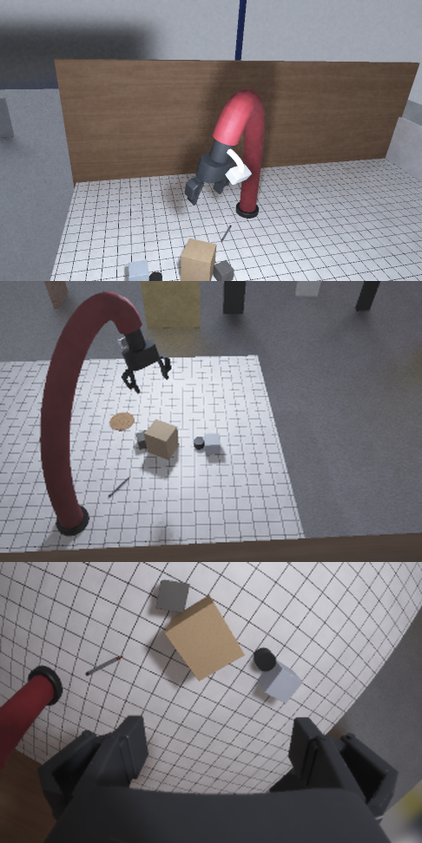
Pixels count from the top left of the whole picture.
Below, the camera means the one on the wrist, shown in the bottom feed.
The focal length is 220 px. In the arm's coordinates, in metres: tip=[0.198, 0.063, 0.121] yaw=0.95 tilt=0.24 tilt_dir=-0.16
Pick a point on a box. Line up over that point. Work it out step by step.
Box: pixel (203, 638)
Going straight down, the gripper lands at: (204, 638)
Offset right in the picture ≈ -0.001 m
Offset up in the picture ≈ 0.001 m
Picture right, in the arm's axes = (cos(yaw), sin(yaw)) = (cos(0.95), sin(0.95)) = (0.582, 0.813)
Picture up, in the arm's axes = (-sin(yaw), cos(yaw)) = (-0.813, 0.582)
Move = offset right × picture right + offset up × picture up = -0.001 × (0.582, 0.813) + 0.001 × (-0.813, 0.582) = (-0.001, 0.000) m
Goal = tip + move = (0.198, 0.063) + (-0.001, 0.000) = (0.197, 0.063) m
Length of the move = √((-0.001)² + 0.000²) = 0.001 m
Lined up to begin with (within 0.02 m)? 0.001 < 0.02, so yes
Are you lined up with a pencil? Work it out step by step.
Pencil: pixel (103, 665)
Going straight down, the gripper lands at: (204, 638)
Offset right in the picture ≈ -0.188 m
Offset up in the picture ≈ -0.068 m
Picture right, in the arm's axes = (cos(yaw), sin(yaw)) = (cos(0.95), sin(0.95)) = (0.582, 0.813)
Picture up, in the arm's axes = (-sin(yaw), cos(yaw)) = (-0.813, 0.582)
Move = offset right × picture right + offset up × picture up = -0.188 × (0.582, 0.813) + (-0.068) × (-0.813, 0.582) = (-0.054, -0.192) m
Goal = tip + move = (0.198, 0.063) + (-0.054, -0.192) = (0.144, -0.129) m
Length of the move = √((-0.054)² + (-0.192)²) = 0.199 m
Lined up (within 0.02 m)? 0.199 ≥ 0.02, so no
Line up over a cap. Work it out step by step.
Cap: pixel (265, 659)
Going straight down, the gripper lands at: (204, 638)
Offset right in the picture ≈ 0.110 m
Offset up in the picture ≈ -0.059 m
Picture right, in the arm's axes = (cos(yaw), sin(yaw)) = (cos(0.95), sin(0.95)) = (0.582, 0.813)
Picture up, in the arm's axes = (-sin(yaw), cos(yaw)) = (-0.813, 0.582)
Move = offset right × picture right + offset up × picture up = 0.110 × (0.582, 0.813) + (-0.059) × (-0.813, 0.582) = (0.112, 0.055) m
Goal = tip + move = (0.198, 0.063) + (0.112, 0.055) = (0.310, 0.118) m
Length of the move = √(0.112² + 0.055²) = 0.125 m
Lined up to begin with (within 0.02 m)? 0.125 ≥ 0.02, so no
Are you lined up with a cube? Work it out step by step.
Cube: pixel (172, 595)
Going straight down, the gripper lands at: (204, 638)
Offset right in the picture ≈ -0.044 m
Offset up in the picture ≈ 0.051 m
Picture right, in the arm's axes = (cos(yaw), sin(yaw)) = (cos(0.95), sin(0.95)) = (0.582, 0.813)
Picture up, in the arm's axes = (-sin(yaw), cos(yaw)) = (-0.813, 0.582)
Move = offset right × picture right + offset up × picture up = -0.044 × (0.582, 0.813) + 0.051 × (-0.813, 0.582) = (-0.067, -0.006) m
Goal = tip + move = (0.198, 0.063) + (-0.067, -0.006) = (0.131, 0.057) m
Length of the move = √((-0.067)² + (-0.006)²) = 0.067 m
Lined up (within 0.02 m)? 0.067 ≥ 0.02, so no
